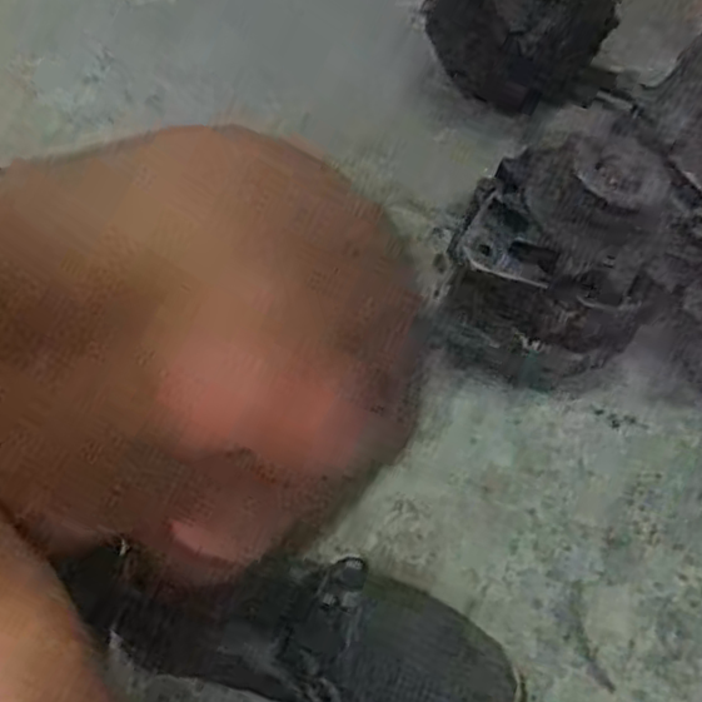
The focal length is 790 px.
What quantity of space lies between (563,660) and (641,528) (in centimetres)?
13.8

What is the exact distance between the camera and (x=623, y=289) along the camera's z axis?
2.064 ft

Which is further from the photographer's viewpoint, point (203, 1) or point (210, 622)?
point (203, 1)

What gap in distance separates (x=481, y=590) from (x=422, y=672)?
0.361 ft

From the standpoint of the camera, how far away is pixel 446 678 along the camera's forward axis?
54.6cm

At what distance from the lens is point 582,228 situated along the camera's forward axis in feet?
2.06

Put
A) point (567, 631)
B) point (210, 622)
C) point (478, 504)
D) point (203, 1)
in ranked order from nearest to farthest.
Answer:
1. point (210, 622)
2. point (567, 631)
3. point (478, 504)
4. point (203, 1)

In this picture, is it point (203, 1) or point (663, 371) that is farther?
point (203, 1)

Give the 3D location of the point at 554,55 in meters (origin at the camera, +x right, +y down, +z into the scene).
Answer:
(0.253, -0.367, 0.992)

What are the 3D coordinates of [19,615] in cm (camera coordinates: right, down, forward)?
(-10.6, 8.4, 24.8)

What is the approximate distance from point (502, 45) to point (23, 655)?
3.106 feet

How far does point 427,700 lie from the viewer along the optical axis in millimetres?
543

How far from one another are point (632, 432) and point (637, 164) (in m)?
0.24

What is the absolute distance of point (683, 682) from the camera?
59.5cm

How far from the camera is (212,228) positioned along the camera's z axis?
20.2 centimetres

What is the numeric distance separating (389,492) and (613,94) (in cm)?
58.4

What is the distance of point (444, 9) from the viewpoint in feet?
3.27

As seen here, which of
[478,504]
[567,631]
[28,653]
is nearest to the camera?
[28,653]

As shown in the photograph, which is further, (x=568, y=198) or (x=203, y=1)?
(x=203, y=1)

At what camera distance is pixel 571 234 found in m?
0.63

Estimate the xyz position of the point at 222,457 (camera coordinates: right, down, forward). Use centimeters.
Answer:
(-3.8, 3.1, 22.9)

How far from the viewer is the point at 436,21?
1038 mm

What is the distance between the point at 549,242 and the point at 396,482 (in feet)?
0.78
